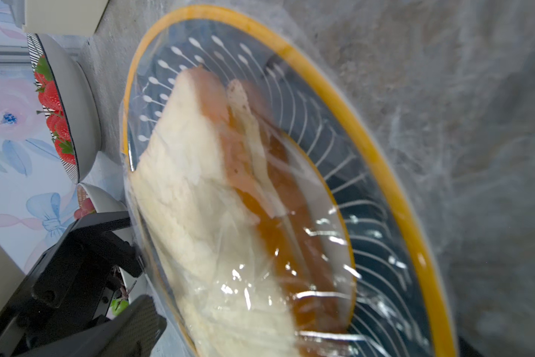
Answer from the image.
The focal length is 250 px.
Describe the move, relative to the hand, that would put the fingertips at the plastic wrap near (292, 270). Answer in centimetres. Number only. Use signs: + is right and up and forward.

0.3, 1.7, 0.2

